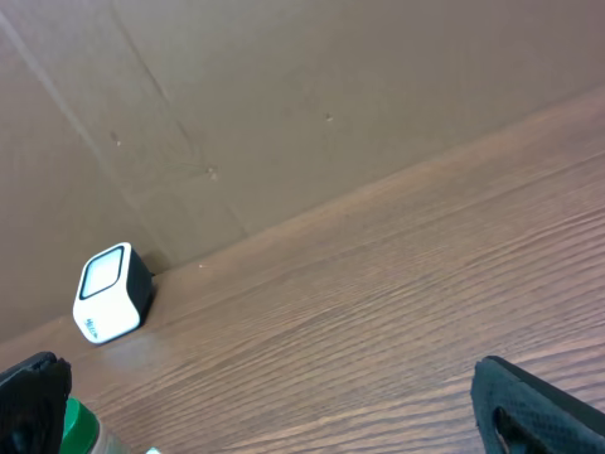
Q: Estimate the real-world distance between point (303, 157) and point (71, 97). Use cm.
A: Approx. 34.6 cm
Q: Depth difference? point (243, 133) vs. point (376, 343). Use cm.
A: Approx. 24.3 cm
Q: Quick one: point (303, 157) or point (371, 238), which is farther out from the camera?
A: Point (303, 157)
Q: Checking: how far is point (558, 115) from my camera right now (cm)?
A: Approx. 54.4 cm
Q: Work out how far point (71, 97) is from the camera's viewpoint. Use cm.
A: Approx. 56.6 cm
